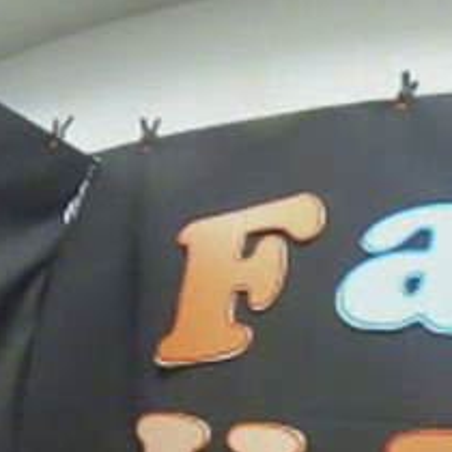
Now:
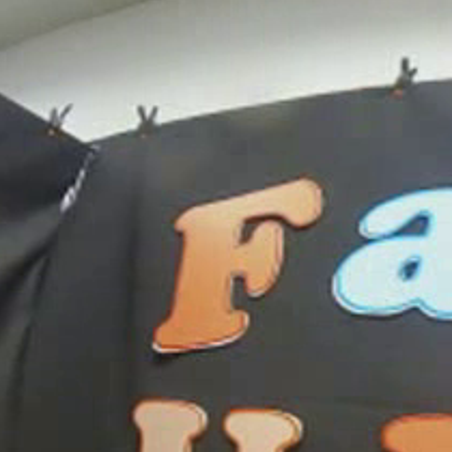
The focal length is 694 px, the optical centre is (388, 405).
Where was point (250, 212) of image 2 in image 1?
[253, 226]
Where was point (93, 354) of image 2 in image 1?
[96, 367]
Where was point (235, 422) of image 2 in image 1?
[238, 436]
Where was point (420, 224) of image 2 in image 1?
[423, 239]
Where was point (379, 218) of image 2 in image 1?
[382, 233]
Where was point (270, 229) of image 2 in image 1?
[272, 243]
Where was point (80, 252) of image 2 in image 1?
[83, 265]
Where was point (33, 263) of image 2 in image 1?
[35, 276]
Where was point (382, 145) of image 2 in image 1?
[384, 159]
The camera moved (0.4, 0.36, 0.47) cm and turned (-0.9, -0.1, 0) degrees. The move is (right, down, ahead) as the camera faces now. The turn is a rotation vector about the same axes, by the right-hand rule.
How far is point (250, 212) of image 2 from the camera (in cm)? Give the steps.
Same point in image 1: (253, 226)
Lens distortion: too large to triangulate
Estimated depth ≈ 80.7 cm
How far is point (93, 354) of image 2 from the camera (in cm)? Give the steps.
Same point in image 1: (96, 367)
Lens distortion: too large to triangulate
Estimated depth ≈ 89.5 cm
